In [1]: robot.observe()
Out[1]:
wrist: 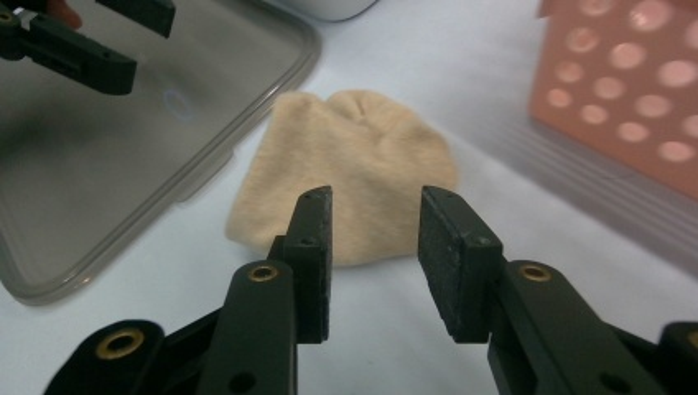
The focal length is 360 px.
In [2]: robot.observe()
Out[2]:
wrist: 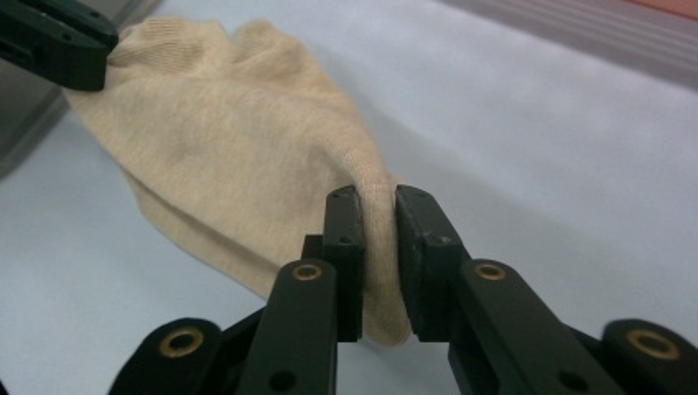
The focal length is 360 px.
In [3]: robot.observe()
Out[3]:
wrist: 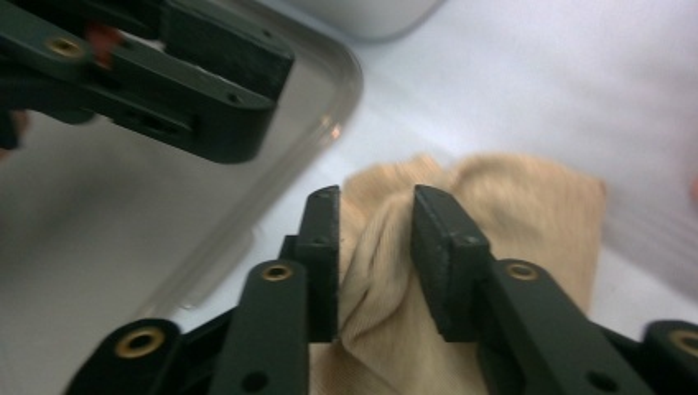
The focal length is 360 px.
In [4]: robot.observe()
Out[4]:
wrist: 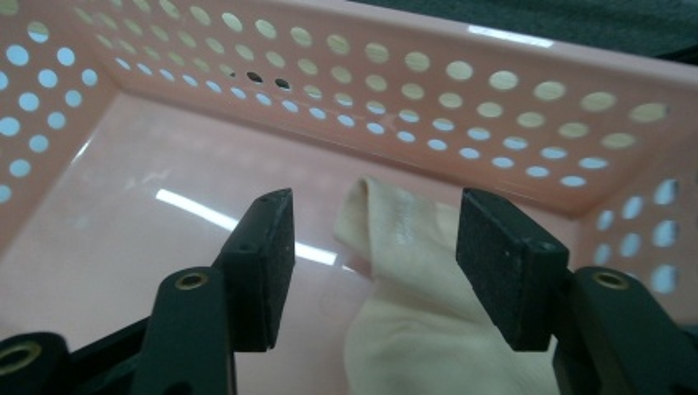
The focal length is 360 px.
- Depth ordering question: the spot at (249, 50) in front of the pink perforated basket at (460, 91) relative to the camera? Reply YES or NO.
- NO
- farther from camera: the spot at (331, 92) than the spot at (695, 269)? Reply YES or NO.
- YES
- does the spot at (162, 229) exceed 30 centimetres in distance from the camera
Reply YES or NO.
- NO
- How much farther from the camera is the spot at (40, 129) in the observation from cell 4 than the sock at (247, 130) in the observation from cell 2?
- 5.6 centimetres
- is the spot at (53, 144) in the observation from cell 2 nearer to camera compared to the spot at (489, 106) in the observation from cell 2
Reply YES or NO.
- NO
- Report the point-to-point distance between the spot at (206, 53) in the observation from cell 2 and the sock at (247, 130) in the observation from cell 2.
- 5.1 centimetres
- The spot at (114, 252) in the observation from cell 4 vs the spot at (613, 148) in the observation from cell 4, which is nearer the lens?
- the spot at (613, 148) in the observation from cell 4
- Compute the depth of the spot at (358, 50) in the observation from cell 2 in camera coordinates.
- 17.3 centimetres
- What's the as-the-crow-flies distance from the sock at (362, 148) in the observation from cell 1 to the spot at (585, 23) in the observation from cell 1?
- 8.6 centimetres
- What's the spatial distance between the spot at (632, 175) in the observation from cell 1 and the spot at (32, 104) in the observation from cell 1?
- 38.8 centimetres
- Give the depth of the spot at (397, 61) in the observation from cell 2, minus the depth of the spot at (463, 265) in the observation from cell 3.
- 9.8 centimetres
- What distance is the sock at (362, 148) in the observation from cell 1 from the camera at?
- 14.1 centimetres
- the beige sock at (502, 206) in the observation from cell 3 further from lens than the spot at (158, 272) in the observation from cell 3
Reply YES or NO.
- NO
